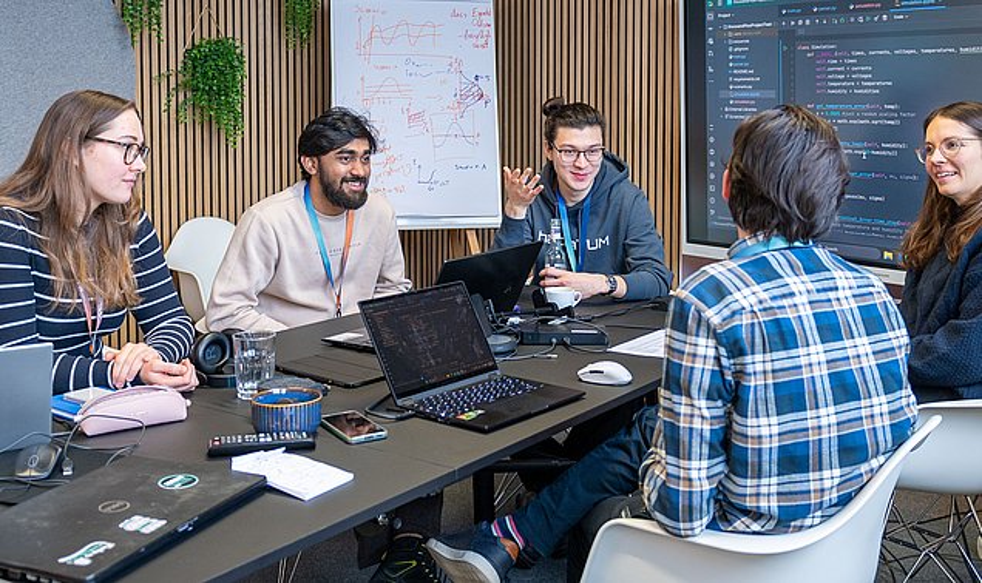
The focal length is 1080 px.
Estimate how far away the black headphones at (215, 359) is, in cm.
272.7
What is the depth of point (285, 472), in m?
2.002
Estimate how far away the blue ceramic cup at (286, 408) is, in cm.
225.6
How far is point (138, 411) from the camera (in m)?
2.307
